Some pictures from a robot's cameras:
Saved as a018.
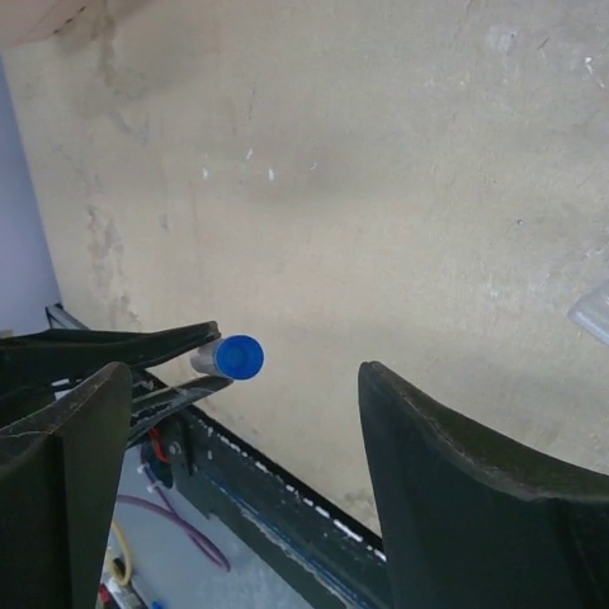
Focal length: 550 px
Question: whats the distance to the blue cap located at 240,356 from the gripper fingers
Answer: 1.0 centimetres.

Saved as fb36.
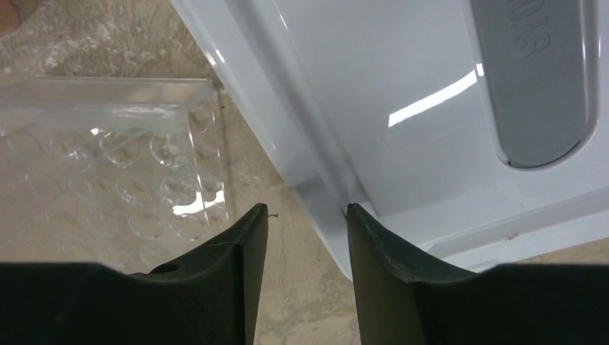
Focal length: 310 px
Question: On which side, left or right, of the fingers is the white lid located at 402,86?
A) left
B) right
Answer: B

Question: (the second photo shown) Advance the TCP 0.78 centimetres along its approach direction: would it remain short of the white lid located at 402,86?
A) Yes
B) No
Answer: A

